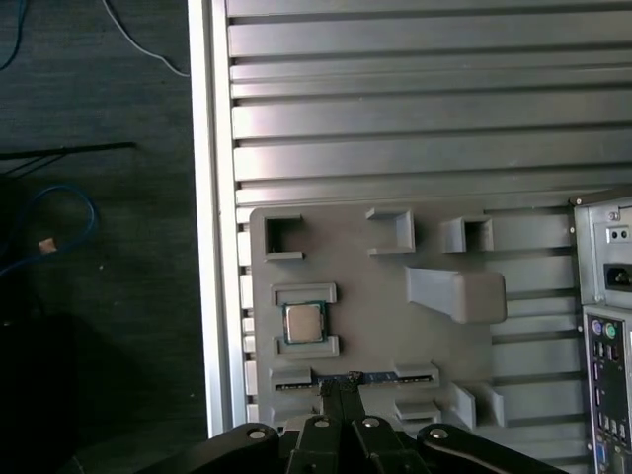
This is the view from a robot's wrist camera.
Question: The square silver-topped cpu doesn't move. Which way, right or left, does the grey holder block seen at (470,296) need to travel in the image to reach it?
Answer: Left

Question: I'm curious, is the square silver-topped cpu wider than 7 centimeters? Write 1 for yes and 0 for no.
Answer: 0

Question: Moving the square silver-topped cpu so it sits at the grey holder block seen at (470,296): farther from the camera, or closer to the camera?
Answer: Closer

